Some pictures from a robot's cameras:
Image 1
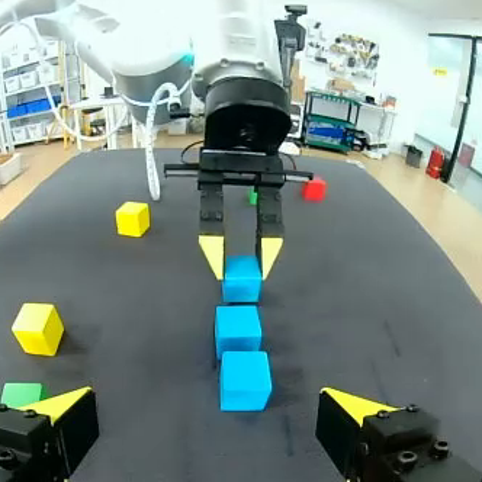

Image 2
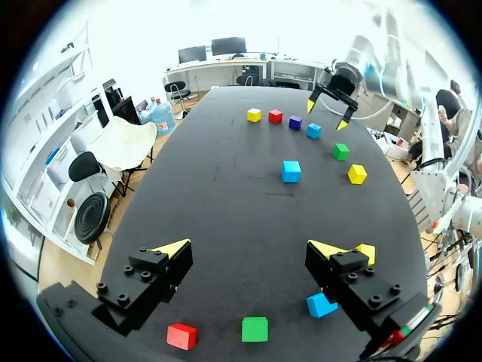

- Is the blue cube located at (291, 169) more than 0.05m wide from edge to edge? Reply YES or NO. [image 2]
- NO
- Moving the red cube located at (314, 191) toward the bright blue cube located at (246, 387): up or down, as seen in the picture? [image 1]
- Down
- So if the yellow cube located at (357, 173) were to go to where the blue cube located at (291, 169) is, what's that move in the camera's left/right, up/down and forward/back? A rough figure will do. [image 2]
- 0.15m to the left, 0.00m up, 0.01m forward
